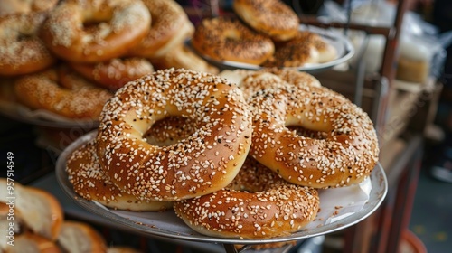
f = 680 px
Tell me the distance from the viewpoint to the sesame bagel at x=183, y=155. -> The camera is 510 mm from the sesame bagel at x=183, y=155.
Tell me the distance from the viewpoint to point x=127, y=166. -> The camera is 517 mm from point x=127, y=166.
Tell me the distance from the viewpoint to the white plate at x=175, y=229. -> The camera is 526 mm from the white plate at x=175, y=229.
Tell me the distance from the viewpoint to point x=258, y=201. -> The camera is 524 mm from point x=258, y=201.
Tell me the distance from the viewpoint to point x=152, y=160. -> The camera is 514 mm from point x=152, y=160.
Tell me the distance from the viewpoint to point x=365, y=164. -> The camera is 557 mm from point x=365, y=164.
